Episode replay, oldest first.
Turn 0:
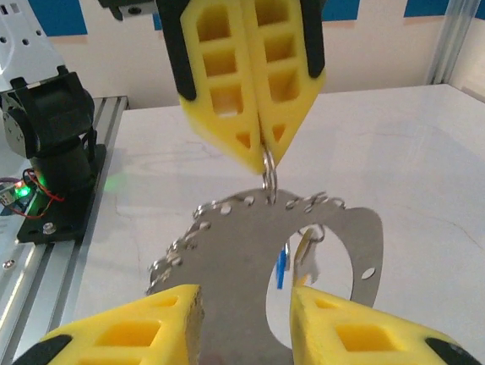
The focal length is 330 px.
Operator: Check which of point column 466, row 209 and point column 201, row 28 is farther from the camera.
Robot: point column 466, row 209
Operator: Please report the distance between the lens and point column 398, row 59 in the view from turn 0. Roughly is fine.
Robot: approximately 753 mm
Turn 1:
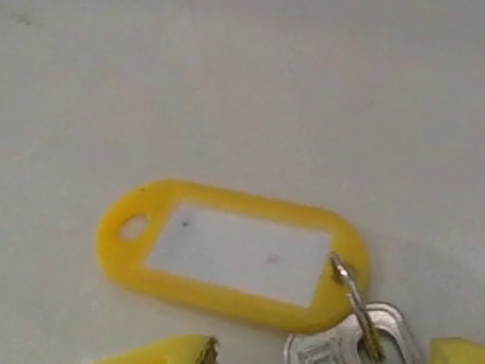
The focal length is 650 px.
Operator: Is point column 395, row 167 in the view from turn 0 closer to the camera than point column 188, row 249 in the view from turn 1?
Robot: no
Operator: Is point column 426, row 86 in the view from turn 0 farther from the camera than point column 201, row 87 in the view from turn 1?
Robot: yes
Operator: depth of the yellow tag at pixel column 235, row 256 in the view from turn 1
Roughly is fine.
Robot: approximately 112 mm
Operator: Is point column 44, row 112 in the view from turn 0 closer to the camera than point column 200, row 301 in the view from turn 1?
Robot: no
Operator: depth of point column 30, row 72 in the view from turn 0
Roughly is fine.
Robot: approximately 326 mm
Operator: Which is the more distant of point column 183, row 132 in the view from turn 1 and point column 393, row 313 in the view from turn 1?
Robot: point column 183, row 132 in the view from turn 1
